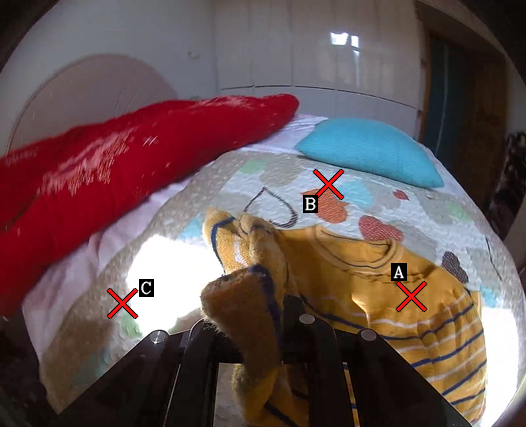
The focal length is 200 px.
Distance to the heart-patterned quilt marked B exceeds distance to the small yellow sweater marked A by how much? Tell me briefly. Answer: 26 cm.
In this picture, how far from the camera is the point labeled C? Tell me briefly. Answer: 23 cm or so.
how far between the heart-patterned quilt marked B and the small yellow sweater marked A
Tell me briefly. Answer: About 32 cm.
